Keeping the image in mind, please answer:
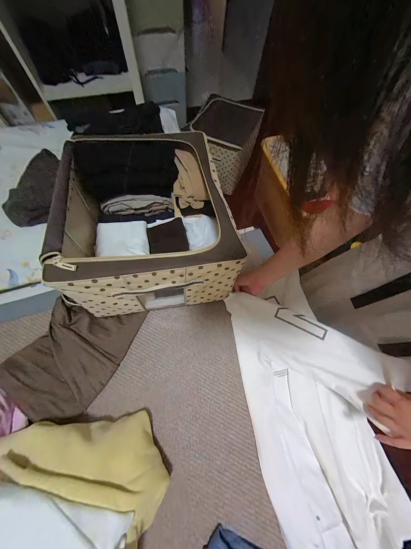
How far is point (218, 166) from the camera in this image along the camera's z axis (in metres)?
1.154

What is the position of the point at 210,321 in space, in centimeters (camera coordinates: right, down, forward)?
(1.5, 14.3, 56.9)

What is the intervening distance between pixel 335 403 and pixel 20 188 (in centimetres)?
119.7

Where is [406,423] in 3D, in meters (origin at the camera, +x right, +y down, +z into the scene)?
(0.346, 0.256, 0.326)

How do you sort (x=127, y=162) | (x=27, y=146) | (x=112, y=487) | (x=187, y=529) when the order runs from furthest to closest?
1. (x=27, y=146)
2. (x=127, y=162)
3. (x=187, y=529)
4. (x=112, y=487)

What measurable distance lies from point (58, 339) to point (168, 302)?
30.1 centimetres

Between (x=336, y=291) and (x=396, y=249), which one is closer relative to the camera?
(x=396, y=249)

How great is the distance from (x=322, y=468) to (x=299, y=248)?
20.86 inches

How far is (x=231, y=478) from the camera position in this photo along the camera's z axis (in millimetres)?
441

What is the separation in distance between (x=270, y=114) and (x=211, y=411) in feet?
4.872

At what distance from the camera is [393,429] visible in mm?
341

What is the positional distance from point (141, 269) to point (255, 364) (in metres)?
0.397

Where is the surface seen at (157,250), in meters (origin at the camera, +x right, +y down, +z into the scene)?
(-0.152, -0.077, 0.600)

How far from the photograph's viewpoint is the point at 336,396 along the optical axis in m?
0.492

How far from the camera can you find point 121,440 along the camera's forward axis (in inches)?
15.74

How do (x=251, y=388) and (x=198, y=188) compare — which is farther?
(x=198, y=188)

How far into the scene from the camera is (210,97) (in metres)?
1.204

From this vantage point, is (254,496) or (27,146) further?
(27,146)

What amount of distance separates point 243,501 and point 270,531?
0.237 ft

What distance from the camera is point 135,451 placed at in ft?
1.291

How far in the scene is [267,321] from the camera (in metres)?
0.516

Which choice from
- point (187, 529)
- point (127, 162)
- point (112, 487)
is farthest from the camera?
point (127, 162)

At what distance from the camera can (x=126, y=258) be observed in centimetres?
37.8
